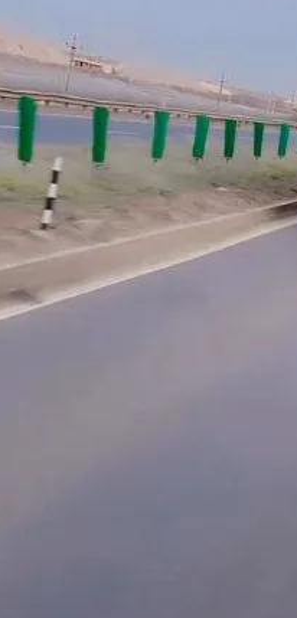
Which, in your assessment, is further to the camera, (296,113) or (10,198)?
(296,113)

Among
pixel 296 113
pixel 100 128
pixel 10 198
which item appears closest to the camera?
pixel 10 198

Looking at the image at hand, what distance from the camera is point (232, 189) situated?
24.7m

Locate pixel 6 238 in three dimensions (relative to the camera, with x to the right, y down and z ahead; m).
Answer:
(-1.59, -0.79, 13.79)

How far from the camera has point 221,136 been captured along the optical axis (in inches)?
1535

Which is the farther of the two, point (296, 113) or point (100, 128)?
point (296, 113)

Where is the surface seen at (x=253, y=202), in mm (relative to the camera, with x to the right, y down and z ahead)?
(1973, -2013, 22986)

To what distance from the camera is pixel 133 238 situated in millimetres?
15170

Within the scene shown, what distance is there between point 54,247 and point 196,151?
13.6 metres

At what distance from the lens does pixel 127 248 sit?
1463cm

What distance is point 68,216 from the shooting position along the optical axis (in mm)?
16416

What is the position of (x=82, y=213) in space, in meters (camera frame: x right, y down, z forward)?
(-0.91, -1.32, 16.95)

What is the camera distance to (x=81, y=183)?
20256 millimetres

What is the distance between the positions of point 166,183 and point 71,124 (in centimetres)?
1225

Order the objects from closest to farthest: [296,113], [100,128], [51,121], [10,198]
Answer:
[10,198] < [100,128] < [51,121] < [296,113]

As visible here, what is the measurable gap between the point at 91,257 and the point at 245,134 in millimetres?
34785

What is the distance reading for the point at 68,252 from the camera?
13.1m

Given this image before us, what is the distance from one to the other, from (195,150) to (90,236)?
1227 cm

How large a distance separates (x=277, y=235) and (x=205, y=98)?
56301 mm

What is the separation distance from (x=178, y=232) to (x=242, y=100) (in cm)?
6511

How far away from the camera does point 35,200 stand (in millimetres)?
17151

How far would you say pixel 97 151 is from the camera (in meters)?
21.5
